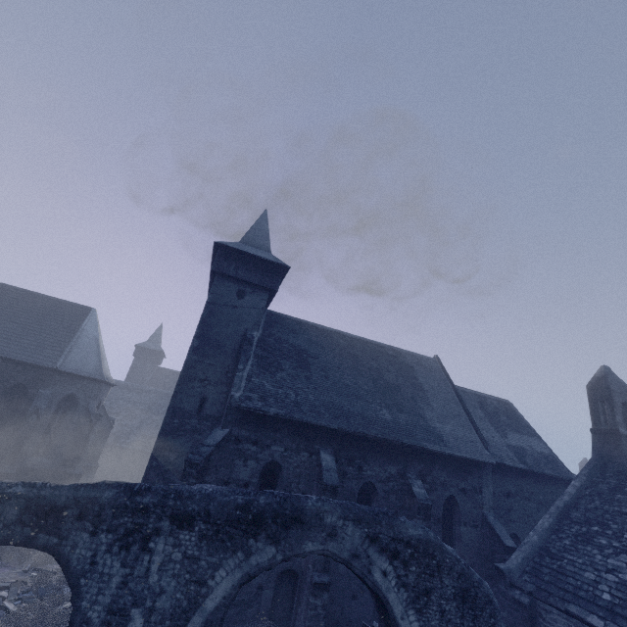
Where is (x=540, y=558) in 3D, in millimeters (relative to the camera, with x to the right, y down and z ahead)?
(9111, 9859, 12594)

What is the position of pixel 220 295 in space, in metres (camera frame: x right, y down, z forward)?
(-4.96, -0.97, 16.81)

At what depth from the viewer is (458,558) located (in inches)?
367

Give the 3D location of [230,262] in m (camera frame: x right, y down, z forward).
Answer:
(-4.59, -2.85, 17.38)

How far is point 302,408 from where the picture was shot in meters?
13.8

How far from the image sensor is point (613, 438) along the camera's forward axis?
15328mm

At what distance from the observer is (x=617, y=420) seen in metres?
15.5

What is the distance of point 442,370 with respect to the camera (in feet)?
69.1

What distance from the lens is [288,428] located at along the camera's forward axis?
13.3 meters

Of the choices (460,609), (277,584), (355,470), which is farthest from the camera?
(355,470)

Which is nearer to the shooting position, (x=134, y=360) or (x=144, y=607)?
(x=144, y=607)

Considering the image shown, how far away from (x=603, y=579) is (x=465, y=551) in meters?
4.78

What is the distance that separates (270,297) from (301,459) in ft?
30.4

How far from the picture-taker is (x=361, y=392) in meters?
16.2

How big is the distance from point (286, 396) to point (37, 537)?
8698 millimetres

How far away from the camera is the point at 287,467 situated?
12758 millimetres

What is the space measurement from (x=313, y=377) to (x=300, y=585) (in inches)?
314

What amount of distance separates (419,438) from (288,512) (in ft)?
28.7

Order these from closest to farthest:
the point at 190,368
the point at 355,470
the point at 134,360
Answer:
the point at 355,470 < the point at 190,368 < the point at 134,360

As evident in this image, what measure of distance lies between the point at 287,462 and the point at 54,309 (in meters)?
19.6

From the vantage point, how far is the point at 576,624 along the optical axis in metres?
10.3

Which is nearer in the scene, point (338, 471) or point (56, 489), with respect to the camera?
point (56, 489)

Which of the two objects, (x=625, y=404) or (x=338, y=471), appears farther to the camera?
(x=625, y=404)
